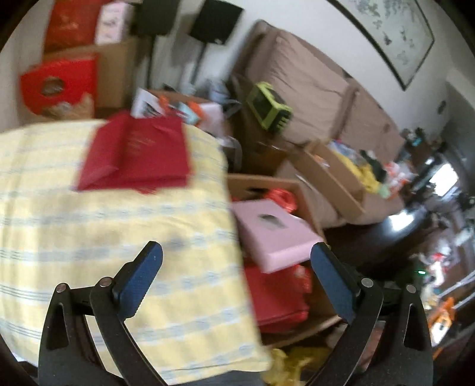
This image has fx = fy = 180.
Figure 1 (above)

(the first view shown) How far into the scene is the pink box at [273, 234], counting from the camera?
11.6 inches.
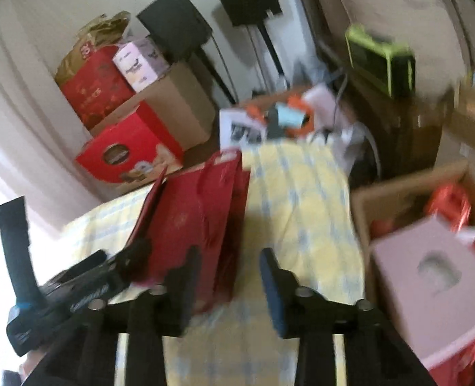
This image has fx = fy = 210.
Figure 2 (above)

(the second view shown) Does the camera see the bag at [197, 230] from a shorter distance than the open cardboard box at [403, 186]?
Yep.
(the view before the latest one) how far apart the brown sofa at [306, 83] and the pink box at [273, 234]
30.1 inches.
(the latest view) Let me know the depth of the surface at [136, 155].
22.8 inches.
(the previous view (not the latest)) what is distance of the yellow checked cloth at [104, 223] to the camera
6.7 inches.
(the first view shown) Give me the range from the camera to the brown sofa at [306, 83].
28.0 inches.
